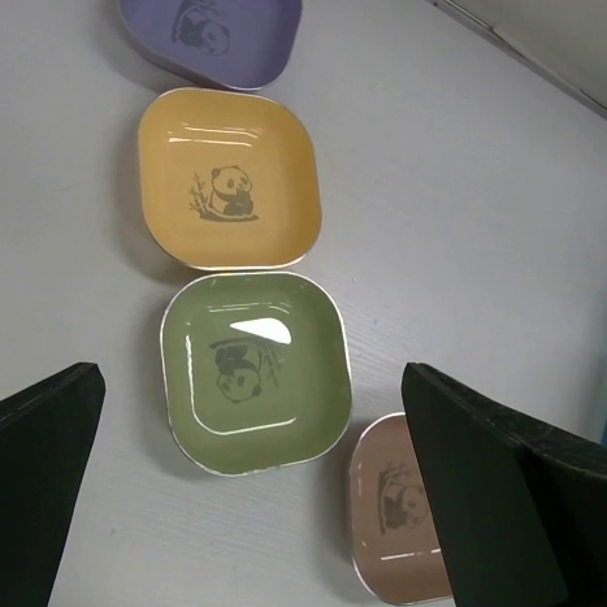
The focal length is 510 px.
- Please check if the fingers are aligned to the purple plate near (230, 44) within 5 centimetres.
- No.
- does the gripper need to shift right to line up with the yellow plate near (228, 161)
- No.
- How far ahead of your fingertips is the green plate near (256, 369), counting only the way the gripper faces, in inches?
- 5.5 inches.
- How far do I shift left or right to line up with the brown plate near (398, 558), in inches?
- Right 4.4 inches.
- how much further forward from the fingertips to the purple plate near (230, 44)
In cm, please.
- 37.7 centimetres.
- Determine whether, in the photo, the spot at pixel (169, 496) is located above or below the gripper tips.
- Below.
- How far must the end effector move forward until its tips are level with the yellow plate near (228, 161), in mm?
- 282 millimetres.
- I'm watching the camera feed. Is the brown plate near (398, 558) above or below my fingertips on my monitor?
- Below.
